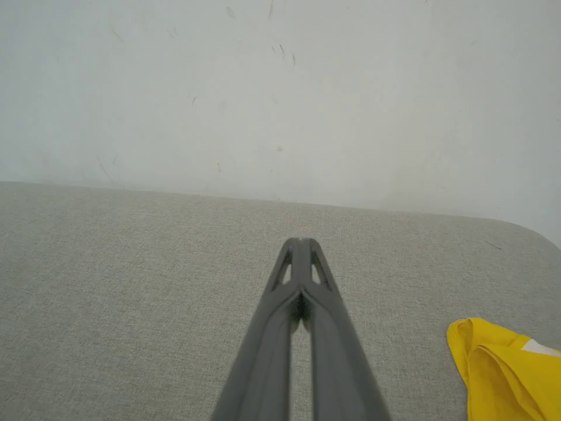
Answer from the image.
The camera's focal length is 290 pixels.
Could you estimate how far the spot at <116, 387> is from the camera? 21.1 cm
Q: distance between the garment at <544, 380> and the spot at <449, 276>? 14.2 cm
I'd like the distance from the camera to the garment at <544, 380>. 17.2 cm
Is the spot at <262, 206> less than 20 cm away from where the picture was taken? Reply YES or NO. NO
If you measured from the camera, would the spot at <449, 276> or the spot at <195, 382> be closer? the spot at <195, 382>
